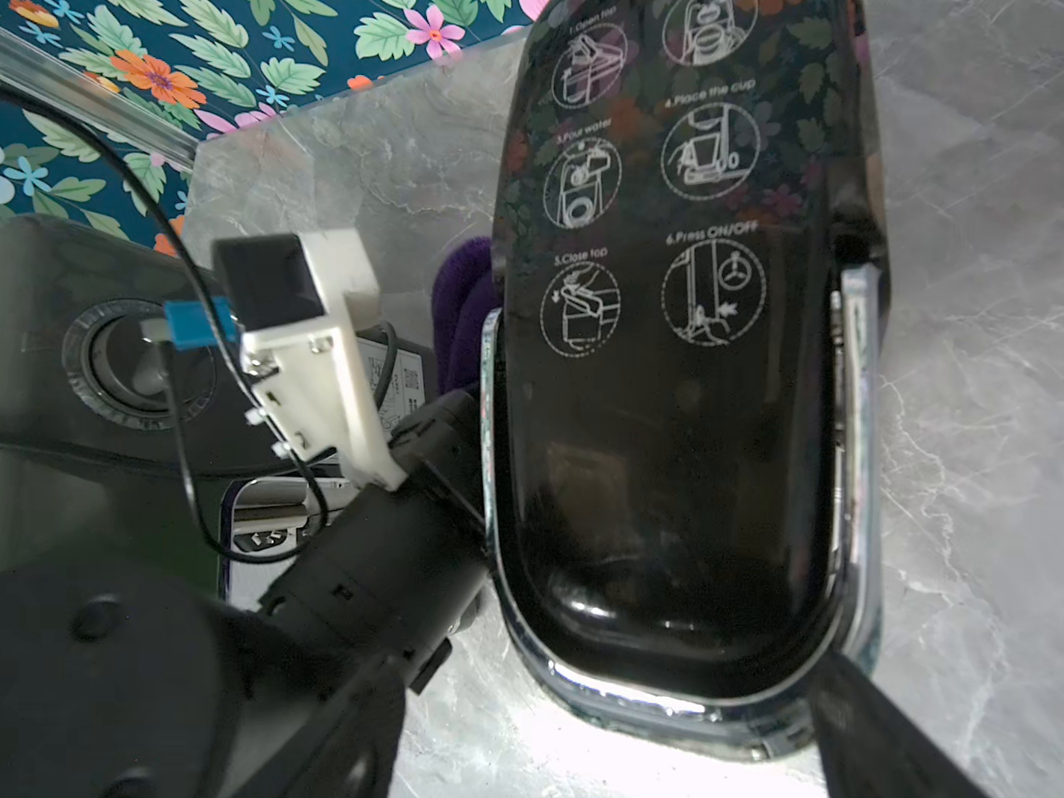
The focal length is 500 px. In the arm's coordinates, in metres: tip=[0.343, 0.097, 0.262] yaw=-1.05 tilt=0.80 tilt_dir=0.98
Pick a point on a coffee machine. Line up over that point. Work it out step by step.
Coffee machine: pixel (667, 425)
Where the gripper would land: (762, 576)
Gap right in the picture: about 0.012 m (as if seen from straight overhead; perspective puts the point's pixel left of the landing spot)
Gap up in the picture: about 0.047 m
Picture right, in the arm's axes = (cos(yaw), sin(yaw)) = (cos(-1.05), sin(-1.05)) = (0.498, -0.867)
Picture up, in the arm's axes = (-sin(yaw), cos(yaw)) = (0.867, 0.498)
Move = gap right * picture right + gap up * picture up = 0.012 * (0.498, -0.867) + 0.047 * (0.867, 0.498) = (0.047, 0.013) m
Goal = tip + move = (0.343, 0.097) + (0.047, 0.013) = (0.390, 0.110) m
Length of the move = sqrt(0.047^2 + 0.013^2) = 0.049 m
Lined up before the move (within 0.02 m)? 0.049 >= 0.02, so no
